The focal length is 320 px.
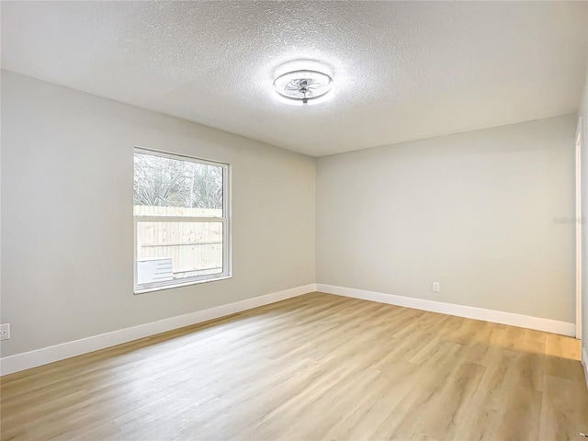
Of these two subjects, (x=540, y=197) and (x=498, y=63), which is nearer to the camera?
(x=498, y=63)

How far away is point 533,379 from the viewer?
2506mm

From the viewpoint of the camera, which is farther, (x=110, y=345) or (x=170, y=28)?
(x=110, y=345)

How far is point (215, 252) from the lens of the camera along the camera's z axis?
4328 millimetres

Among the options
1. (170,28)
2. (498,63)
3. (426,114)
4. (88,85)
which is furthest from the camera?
(426,114)

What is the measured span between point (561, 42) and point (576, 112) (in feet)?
6.08

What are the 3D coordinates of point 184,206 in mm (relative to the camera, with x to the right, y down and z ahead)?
(-1358, -176, 3949)

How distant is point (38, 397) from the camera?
224 cm

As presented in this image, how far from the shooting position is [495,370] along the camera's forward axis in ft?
8.74

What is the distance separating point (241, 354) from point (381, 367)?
1270mm

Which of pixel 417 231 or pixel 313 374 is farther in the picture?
pixel 417 231

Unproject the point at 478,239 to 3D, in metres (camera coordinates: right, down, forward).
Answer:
(2.41, 0.25, 4.18)

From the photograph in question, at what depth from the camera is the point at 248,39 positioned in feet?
7.03

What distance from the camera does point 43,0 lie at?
1.78 meters

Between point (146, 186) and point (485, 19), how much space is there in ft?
11.1

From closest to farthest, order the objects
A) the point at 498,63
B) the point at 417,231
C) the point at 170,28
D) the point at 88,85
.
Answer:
the point at 170,28, the point at 498,63, the point at 88,85, the point at 417,231

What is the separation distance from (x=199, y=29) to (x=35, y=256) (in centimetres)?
233

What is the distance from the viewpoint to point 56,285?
9.37 ft

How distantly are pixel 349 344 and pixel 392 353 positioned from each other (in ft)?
1.40

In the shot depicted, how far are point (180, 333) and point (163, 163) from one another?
195 cm

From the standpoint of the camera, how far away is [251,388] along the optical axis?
7.76 feet

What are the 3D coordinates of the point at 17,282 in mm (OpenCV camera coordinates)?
(-2283, 513, 2641)

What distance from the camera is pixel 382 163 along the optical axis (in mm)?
5078
